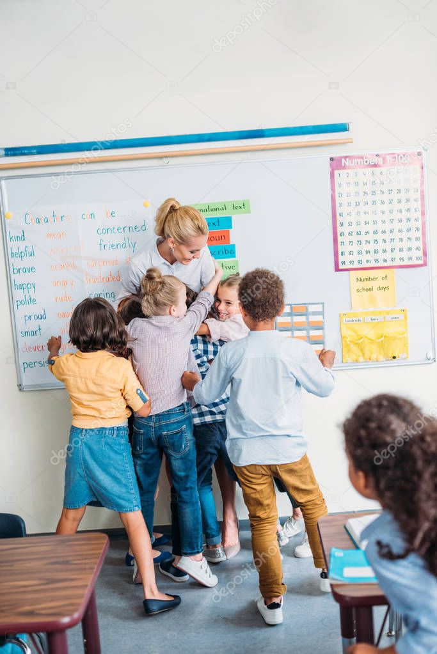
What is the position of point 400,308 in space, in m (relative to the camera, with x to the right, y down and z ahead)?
(0.94, -0.10, 3.08)

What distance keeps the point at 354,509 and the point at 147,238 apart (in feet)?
5.92

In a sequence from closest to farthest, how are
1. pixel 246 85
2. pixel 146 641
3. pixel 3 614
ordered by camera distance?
pixel 3 614
pixel 146 641
pixel 246 85

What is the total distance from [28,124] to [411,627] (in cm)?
282

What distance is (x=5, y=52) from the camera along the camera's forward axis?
2982mm

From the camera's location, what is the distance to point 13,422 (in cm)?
317

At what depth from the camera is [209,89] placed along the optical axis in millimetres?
2986

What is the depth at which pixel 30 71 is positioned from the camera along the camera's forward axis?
2988mm

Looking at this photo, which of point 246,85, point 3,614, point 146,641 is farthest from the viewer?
point 246,85

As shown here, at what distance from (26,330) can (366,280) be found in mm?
1784

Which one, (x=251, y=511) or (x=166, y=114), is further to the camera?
(x=166, y=114)

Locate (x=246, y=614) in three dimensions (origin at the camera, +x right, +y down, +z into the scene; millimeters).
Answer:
(113, 1151, 2383)

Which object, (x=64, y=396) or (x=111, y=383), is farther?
(x=64, y=396)

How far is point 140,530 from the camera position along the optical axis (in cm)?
238

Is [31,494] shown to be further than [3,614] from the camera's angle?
Yes

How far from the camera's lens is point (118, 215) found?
3037 millimetres

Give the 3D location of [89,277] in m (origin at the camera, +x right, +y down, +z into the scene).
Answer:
(-0.67, -0.26, 3.07)

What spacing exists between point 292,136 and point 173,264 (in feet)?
2.93

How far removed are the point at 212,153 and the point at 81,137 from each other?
669mm

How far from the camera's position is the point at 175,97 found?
299cm

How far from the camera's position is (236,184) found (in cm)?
302

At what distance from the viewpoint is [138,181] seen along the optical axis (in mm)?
3029

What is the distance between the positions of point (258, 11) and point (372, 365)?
1872 mm
